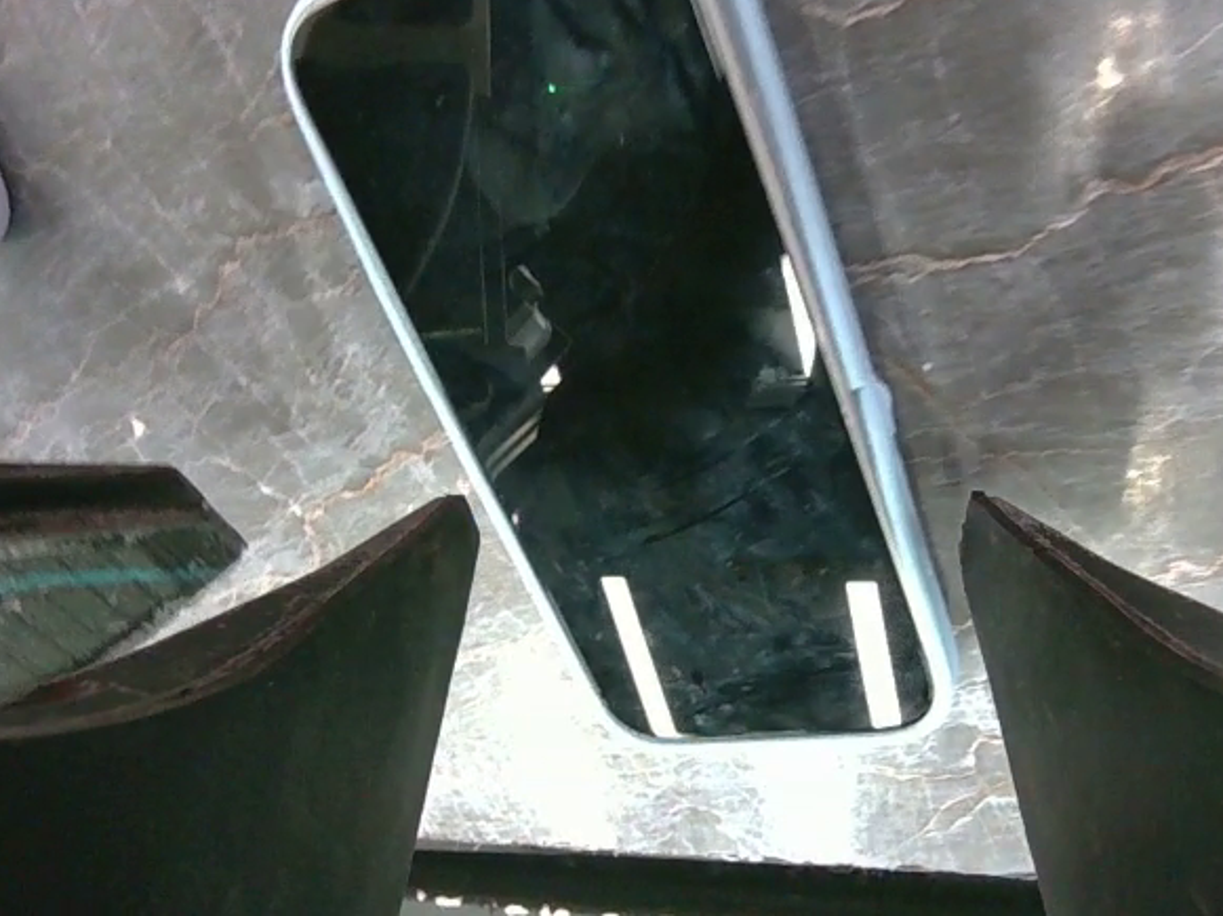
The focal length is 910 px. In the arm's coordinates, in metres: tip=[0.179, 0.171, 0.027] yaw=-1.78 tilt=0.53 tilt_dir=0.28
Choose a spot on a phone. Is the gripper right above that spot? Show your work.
Phone: pixel (537, 89)
Where the gripper would land: (734, 485)
Gap right in the picture: about -0.031 m
Gap up in the picture: about 0.065 m
Picture right, in the arm's axes = (cos(yaw), sin(yaw)) = (cos(-1.78), sin(-1.78)) = (-0.208, -0.978)
Picture up, in the arm's axes = (-sin(yaw), cos(yaw)) = (0.978, -0.208)
Move = gap right * picture right + gap up * picture up = -0.031 * (-0.208, -0.978) + 0.065 * (0.978, -0.208) = (0.070, 0.017) m
Goal = tip + move = (0.179, 0.171) + (0.070, 0.017) = (0.249, 0.188) m
Distance to move = sqrt(0.070^2 + 0.017^2) = 0.072 m
Lined up (within 0.02 m)? 0.072 >= 0.02, so no
